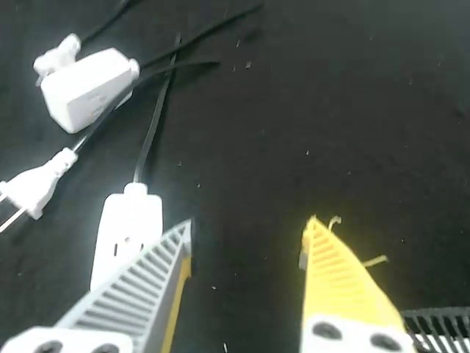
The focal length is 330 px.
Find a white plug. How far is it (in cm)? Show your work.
Pixel: (78, 91)
Opposite edges: (48, 110), (138, 65)
Size in pixels = √((138 − 48)² + (110 − 65)²) = 101 px
Real size ≈ 5.9 cm
Distance = focal length × real size ÷ size in pixels = 330 × 5.9 ÷ 101 = 19.3 cm
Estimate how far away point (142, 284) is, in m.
0.090
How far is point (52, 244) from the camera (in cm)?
17.8
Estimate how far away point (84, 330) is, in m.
0.072
